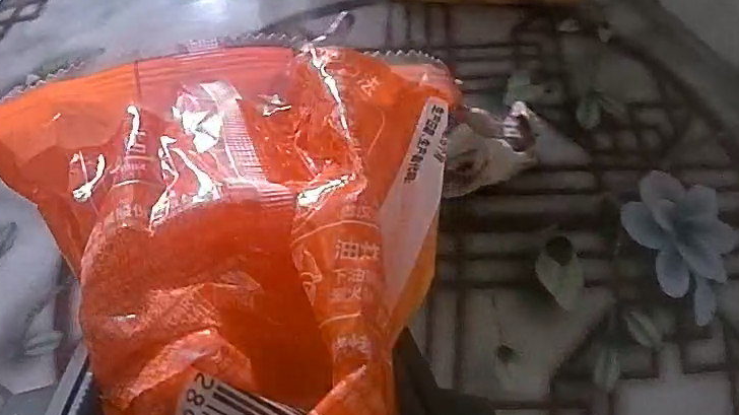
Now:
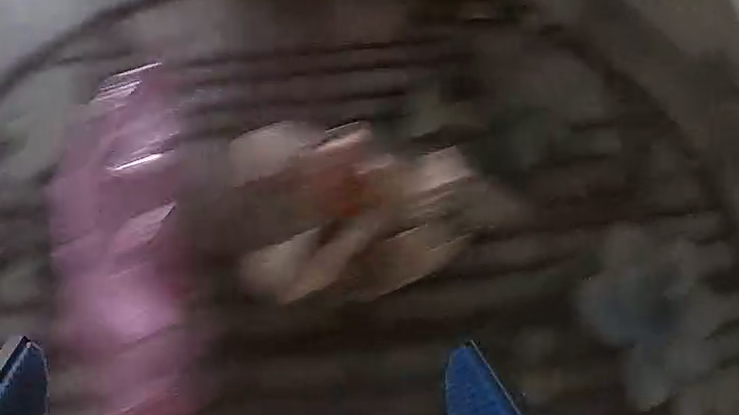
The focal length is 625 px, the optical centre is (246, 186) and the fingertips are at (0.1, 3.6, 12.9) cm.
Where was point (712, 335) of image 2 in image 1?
[726, 254]
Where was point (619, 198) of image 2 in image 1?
[659, 154]
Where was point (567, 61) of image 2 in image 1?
[629, 62]
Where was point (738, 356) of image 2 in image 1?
out of view
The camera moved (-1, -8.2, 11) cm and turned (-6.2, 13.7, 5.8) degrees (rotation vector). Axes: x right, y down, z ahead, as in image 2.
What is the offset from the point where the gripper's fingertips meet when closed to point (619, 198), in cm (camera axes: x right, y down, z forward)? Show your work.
Match in image 1: (659, 154)
Lens distortion: too large to triangulate
Estimated depth ≈ 24.9 cm
Right of the camera ≈ 17.0 cm
Down from the camera ≈ 0.5 cm
Offset = (right, down, depth) - fingertips = (17.0, 0.5, 24.9) - (0.1, 3.6, 12.9) = (16.9, -3.1, 12.0) cm
Between the fingers? no
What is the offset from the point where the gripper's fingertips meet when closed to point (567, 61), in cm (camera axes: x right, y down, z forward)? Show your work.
Match in image 1: (629, 62)
Lens distortion: too large to triangulate
Estimated depth ≈ 29.0 cm
Right of the camera ≈ 16.7 cm
Down from the camera ≈ -6.5 cm
Offset = (right, down, depth) - fingertips = (16.7, -6.5, 29.0) - (0.1, 3.6, 12.9) = (16.6, -10.1, 16.1) cm
Between the fingers? no
